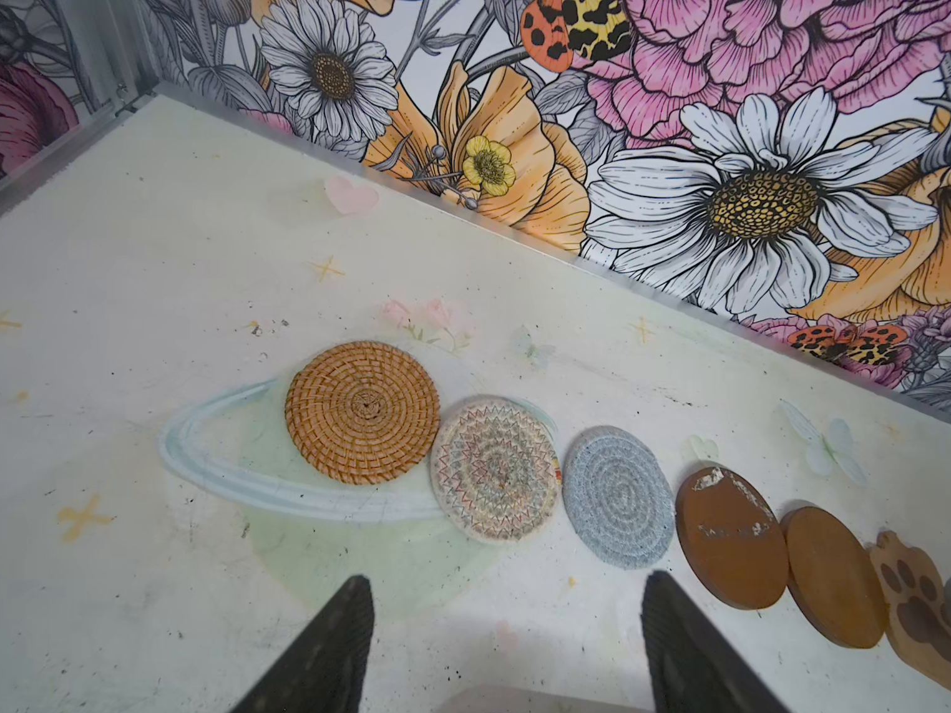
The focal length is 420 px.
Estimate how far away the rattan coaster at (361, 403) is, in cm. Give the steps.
True size ~ 10.5 cm
Edges: (304, 455), (423, 369)
Size in pixels = sqrt((423 - 304)**2 + (455 - 369)**2) = 147 px
Depth = focal length * true size / size in pixels = 420 * 10.5 / 147 = 30.0 cm
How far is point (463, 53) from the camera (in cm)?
37.8
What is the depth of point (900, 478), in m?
0.506
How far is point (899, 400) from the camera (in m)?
0.632
